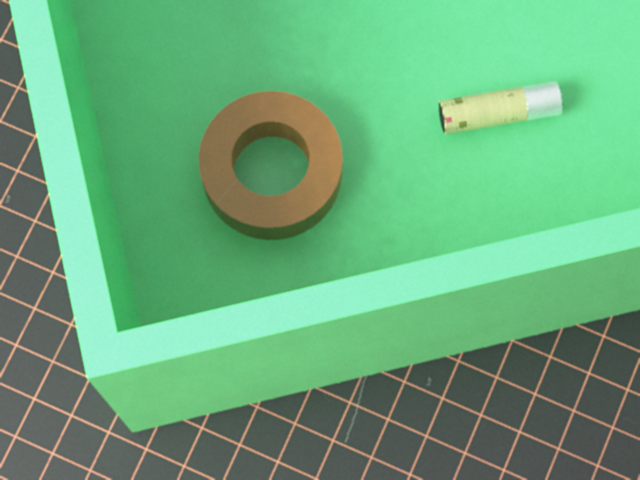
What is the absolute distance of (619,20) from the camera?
65.5 cm

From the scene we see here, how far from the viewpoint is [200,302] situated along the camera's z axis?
0.622 meters

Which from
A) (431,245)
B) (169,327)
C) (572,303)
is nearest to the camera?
(169,327)

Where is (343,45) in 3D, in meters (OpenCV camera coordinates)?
(0.010, -0.084, 0.652)

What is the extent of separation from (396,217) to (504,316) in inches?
3.28

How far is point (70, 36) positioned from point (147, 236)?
0.088m

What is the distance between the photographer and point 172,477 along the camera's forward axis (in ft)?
1.992

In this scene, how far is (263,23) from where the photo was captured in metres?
0.655

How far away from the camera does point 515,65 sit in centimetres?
64.9

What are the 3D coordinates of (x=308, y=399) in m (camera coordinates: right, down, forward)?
(-0.005, 0.065, 0.615)

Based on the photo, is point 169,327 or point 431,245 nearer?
point 169,327

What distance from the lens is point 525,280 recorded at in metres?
0.515

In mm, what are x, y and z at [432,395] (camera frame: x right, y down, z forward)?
(46, 63, 616)

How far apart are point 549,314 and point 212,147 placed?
15.2cm

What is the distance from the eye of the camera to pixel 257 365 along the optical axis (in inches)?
21.36

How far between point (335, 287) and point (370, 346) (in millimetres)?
63

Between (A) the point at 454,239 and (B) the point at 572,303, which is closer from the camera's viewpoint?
(B) the point at 572,303

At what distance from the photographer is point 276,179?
0.636m

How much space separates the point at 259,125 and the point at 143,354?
157 millimetres

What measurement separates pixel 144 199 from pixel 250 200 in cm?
4.9

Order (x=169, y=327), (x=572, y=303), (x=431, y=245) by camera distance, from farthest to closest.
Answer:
(x=431, y=245), (x=572, y=303), (x=169, y=327)

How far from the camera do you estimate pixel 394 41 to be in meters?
0.652

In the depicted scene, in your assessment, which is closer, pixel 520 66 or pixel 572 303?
pixel 572 303
